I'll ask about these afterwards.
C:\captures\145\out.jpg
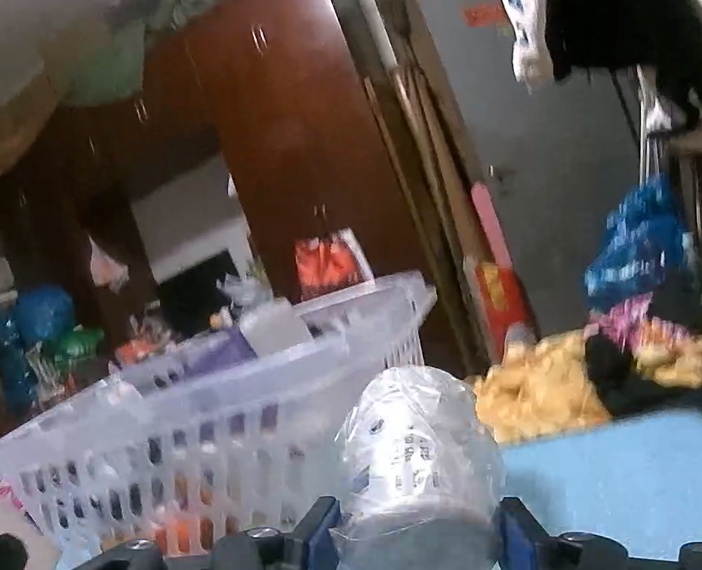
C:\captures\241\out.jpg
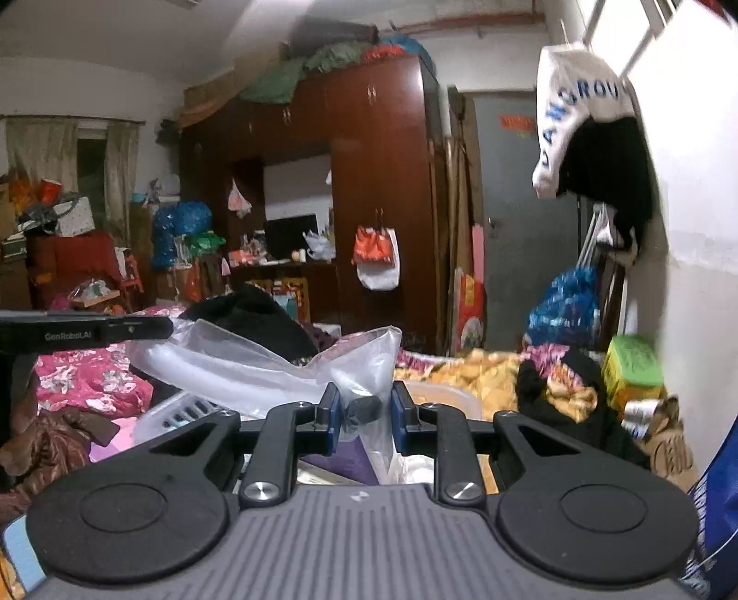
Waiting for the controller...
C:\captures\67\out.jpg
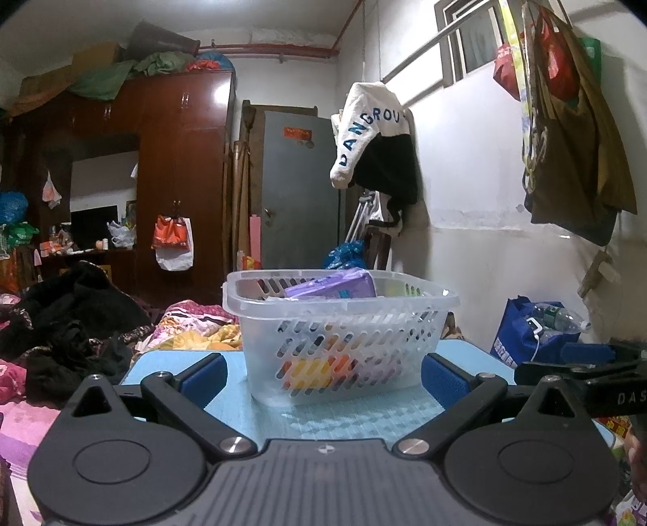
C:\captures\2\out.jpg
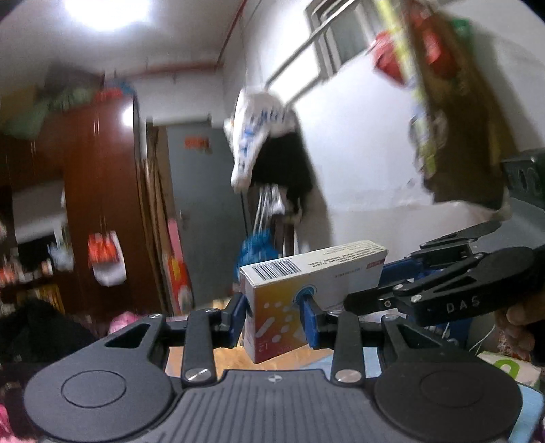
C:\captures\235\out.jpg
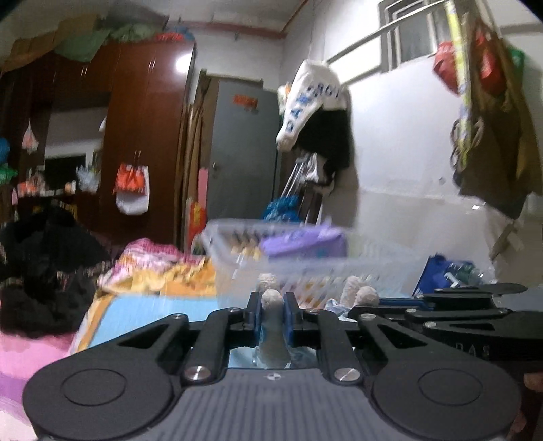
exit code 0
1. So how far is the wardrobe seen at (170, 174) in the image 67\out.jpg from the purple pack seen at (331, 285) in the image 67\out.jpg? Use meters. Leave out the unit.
2.35
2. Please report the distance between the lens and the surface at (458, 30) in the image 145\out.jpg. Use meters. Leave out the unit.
2.53
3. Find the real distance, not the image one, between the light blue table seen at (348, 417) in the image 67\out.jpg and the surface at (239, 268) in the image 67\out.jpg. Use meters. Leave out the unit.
2.43
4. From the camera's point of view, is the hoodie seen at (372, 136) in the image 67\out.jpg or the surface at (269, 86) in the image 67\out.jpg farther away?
surface at (269, 86) in the image 67\out.jpg
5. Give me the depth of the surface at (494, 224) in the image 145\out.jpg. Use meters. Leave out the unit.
2.65
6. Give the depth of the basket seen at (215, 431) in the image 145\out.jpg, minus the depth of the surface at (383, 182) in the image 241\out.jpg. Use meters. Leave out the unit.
-2.12
